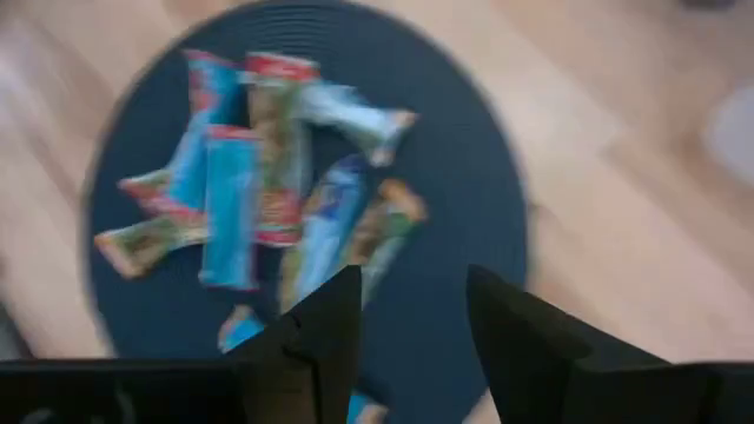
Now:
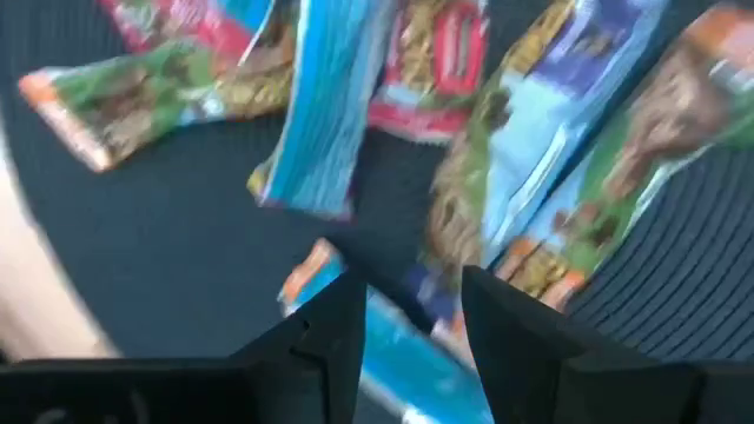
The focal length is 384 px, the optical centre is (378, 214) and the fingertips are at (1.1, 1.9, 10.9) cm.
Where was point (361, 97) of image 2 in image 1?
[246, 229]
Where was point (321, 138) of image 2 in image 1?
[227, 249]
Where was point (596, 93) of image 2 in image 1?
[340, 220]
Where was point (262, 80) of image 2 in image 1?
[206, 226]
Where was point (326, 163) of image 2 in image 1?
[235, 260]
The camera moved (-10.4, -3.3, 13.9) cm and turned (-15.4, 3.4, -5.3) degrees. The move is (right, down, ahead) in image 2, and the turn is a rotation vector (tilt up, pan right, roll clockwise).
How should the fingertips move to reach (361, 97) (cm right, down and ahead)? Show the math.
Same point in image 1: (246, 229)
Lens distortion: small
With the camera's turn undone = (246, 229) rotated by (15.4, -3.4, 5.3) degrees = (219, 109)
Disparity in x = 219 - 361 = -142 px
Pixels from centre = 219 - 378 = -159 px
Depth = (focal length * move right - pixels from centre * move ahead) / disparity = (384 * (-10.4) - (-159) * 13.9) / (-142) = (-3993.6 - (-2210.1)) / (-142) = -1783.5 / (-142) = 12.6 cm
Right of the camera = (x - centre x) * depth / focal length = (361 - 378) * 12.6 / 384 = -0.6 cm
Down from the camera = (y - centre y) * depth / focal length = (97 - 214) * 12.6 / 384 = -3.8 cm
From the fingertips = (right, down, depth) - fingertips = (-0.6, -3.8, 12.6) - (1.1, 1.9, 10.9) = (-1.7, -5.7, 1.7) cm
Would the fingertips close on that exact spot? no
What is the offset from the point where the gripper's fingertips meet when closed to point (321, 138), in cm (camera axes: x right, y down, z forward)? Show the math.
Same point in image 1: (227, 249)
Lens distortion: small
With the camera's turn undone = (227, 249) rotated by (15.4, -3.4, 5.3) degrees = (199, 129)
Disparity in x = 199 - 321 = -122 px
Pixels from centre = 199 - 378 = -179 px
Depth = (focal length * move right - pixels from centre * move ahead) / disparity = (384 * (-10.4) - (-179) * 13.9) / (-122) = (-3993.6 - (-2488.1)) / (-122) = -1505.5 / (-122) = 12.3 cm
Right of the camera = (x - centre x) * depth / focal length = (321 - 378) * 12.3 / 384 = -1.8 cm
Down from the camera = (y - centre y) * depth / focal length = (138 - 214) * 12.3 / 384 = -2.4 cm
From the fingertips = (right, down, depth) - fingertips = (-1.8, -2.4, 12.3) - (1.1, 1.9, 10.9) = (-2.9, -4.3, 1.4) cm
Would the fingertips close on that exact spot? no
